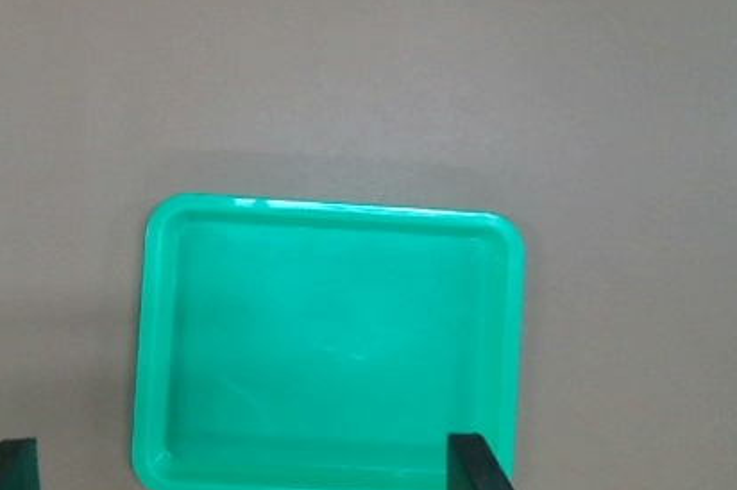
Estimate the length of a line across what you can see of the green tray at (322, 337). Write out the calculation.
True size: about 33.2 cm
Edge pixels: (140, 342), (517, 366)
Size in pixels = sqrt((517 - 140)^2 + (366 - 342)^2) = 378 px
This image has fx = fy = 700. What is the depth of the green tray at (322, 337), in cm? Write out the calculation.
Depth = focal length * true size / size in pixels = 700 * 33.2 / 378 = 61.5 cm
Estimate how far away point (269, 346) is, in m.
0.626
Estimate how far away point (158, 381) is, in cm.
61.0
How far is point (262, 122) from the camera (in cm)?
63.2
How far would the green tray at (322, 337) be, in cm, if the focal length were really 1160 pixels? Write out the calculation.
Depth = focal length * true size / size in pixels = 1160 * 33.2 / 378 = 101.9 cm
